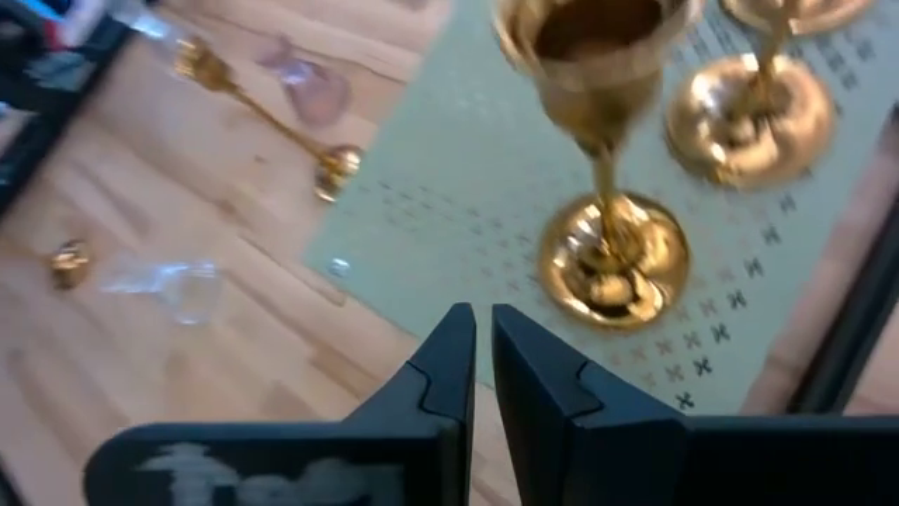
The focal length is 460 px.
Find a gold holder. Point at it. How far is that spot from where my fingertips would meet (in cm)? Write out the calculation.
Where the fingertips would meet: at (491, 328), depth ≈ 10.9 cm
Gold holder: at (750, 118), depth ≈ 20.3 cm
Forward = object depth − fingertip depth = 20.3 − 10.9 = 9.4 cm
Right of the fingertips ≈ 12.6 cm
Down from the fingertips ≈ -7.7 cm
Straight-line distance = √(forward² + right² + down²) = √(9.4² + 12.6² + (-7.7)²) = 17.5 cm
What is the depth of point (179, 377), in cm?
46.8
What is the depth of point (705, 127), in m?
0.214
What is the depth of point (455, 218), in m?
0.251
